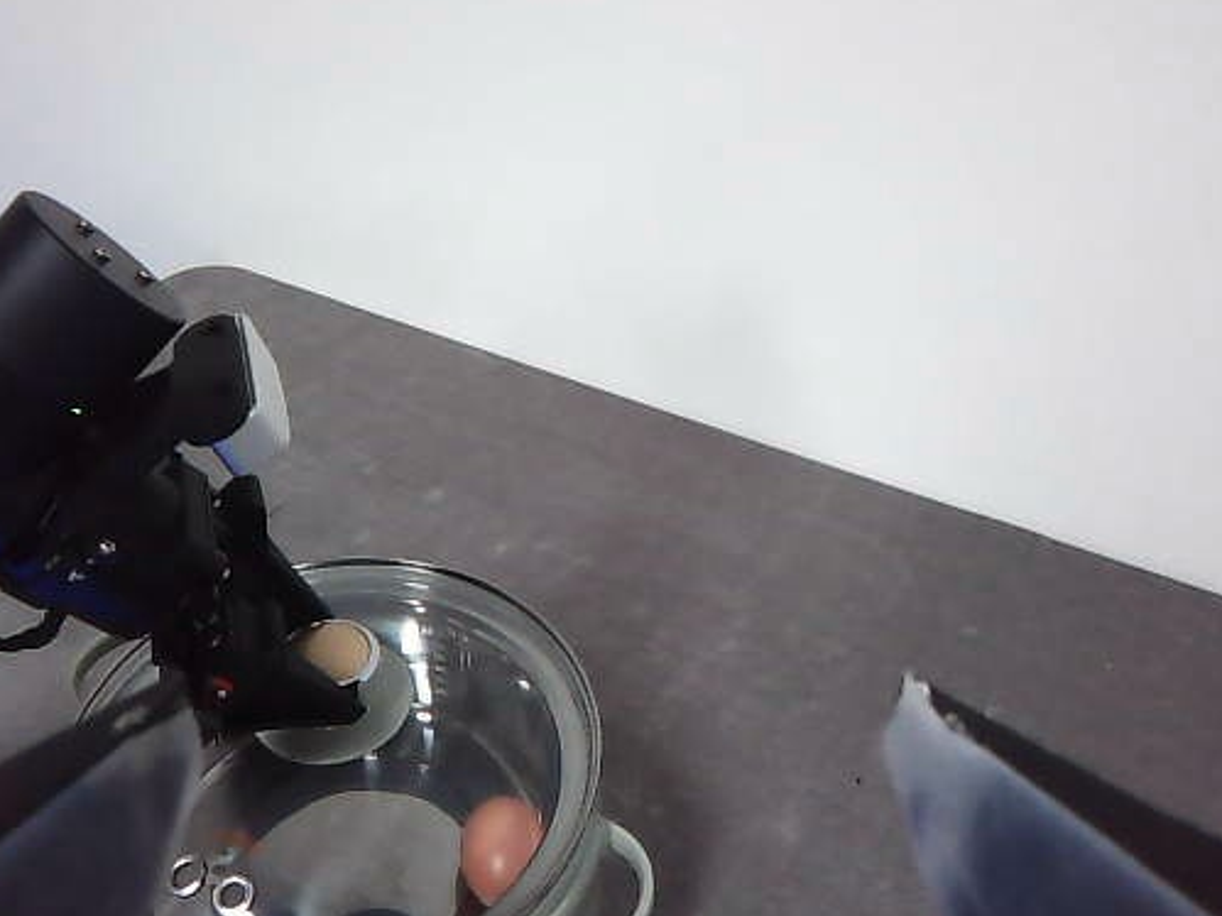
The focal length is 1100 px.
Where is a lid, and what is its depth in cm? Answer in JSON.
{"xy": [317, 887], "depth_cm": 57.1}
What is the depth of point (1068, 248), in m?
0.705
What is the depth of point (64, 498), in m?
0.368
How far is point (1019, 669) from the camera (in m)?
0.725
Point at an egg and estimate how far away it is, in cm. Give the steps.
Location: (503, 836)
Opposite edges: (463, 878), (532, 809)
Span in pixels = √((532 - 463)² + (878 - 809)²) = 98 px
Real span ≈ 4.6 cm
Depth = focal length × real span / span in pixels = 1100 × 4.6 / 98 = 51.6 cm
